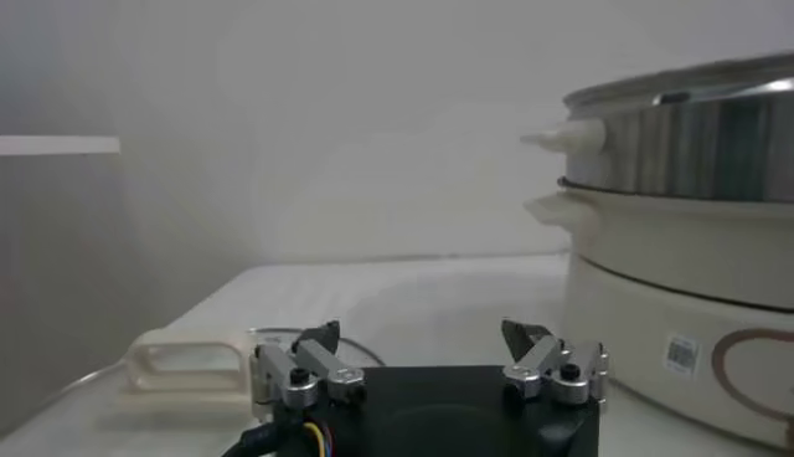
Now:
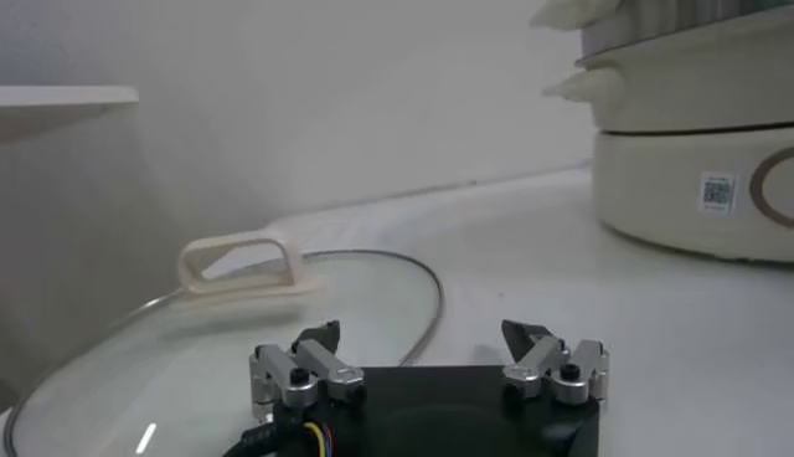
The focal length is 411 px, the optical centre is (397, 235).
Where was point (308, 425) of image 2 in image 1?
on the gripper
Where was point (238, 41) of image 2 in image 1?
[237, 91]
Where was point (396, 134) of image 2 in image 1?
[382, 199]
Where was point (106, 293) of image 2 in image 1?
[62, 321]
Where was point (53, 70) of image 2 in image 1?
[45, 94]
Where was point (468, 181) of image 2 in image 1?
[449, 253]
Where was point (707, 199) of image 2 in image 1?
[671, 358]
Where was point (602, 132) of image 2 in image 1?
[578, 256]
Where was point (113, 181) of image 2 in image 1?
[89, 210]
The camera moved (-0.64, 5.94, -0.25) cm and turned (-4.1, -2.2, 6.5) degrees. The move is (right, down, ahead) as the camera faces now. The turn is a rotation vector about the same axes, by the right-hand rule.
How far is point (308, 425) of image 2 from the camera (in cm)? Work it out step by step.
Match in image 1: it moves with the camera, so can't triangulate
Depth by eye: about 14.0 cm
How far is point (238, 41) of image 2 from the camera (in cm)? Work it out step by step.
Match in image 1: (237, 91)
Lens distortion: small
With the camera's turn undone = (237, 91) rotated by (4.1, 2.2, -6.5) degrees = (234, 78)
Parallax in y = 78 - 41 = 37 px
Pixels from centre = 78 - 235 = -157 px
Depth = (focal length * move down - pixels from centre * move ahead) / parallax = (411 * 5.94 - (-157) * (-0.25)) / 37 = (2441.34 - 39.25) / 37 = 2402.09 / 37 = 64.9 cm
